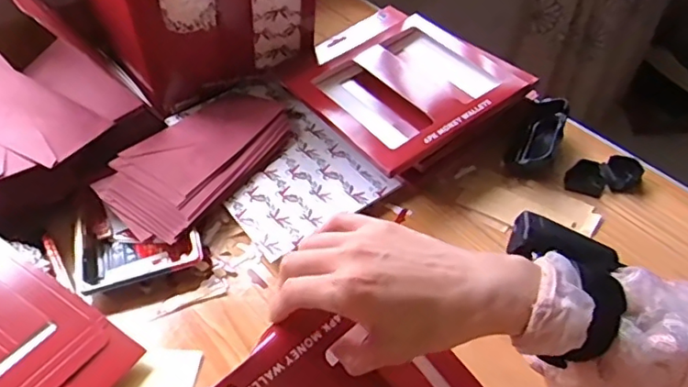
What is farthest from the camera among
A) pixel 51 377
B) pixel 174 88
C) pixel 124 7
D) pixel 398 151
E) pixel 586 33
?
pixel 586 33

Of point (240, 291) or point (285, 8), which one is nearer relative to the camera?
point (240, 291)

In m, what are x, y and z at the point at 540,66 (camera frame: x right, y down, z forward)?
(0.613, -0.396, 1.779)

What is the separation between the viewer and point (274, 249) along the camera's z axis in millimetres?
542

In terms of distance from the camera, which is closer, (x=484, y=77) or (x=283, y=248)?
(x=283, y=248)

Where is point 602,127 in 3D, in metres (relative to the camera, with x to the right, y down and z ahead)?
(0.878, -0.226, 1.941)

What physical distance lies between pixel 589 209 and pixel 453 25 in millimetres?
1302

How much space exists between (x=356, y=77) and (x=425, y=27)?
0.12 meters

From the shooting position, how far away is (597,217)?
1.865ft

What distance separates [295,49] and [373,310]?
1.496 ft

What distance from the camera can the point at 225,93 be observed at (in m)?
0.70

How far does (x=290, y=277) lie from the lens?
0.36 meters

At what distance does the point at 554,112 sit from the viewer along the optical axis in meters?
0.66

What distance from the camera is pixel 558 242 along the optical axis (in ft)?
1.28

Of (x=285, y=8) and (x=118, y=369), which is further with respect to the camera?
(x=285, y=8)

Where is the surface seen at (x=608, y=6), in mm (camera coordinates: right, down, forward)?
(702, -495, 1516)

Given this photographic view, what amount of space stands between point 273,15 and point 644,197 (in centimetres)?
44.7

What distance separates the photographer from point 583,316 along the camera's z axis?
0.33 meters

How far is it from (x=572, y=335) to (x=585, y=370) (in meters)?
0.06

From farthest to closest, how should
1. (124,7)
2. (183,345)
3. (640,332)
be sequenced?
(124,7) → (183,345) → (640,332)

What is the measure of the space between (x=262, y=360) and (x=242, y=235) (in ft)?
0.71

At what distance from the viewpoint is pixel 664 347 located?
330 mm

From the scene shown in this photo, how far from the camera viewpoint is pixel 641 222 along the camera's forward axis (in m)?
0.56
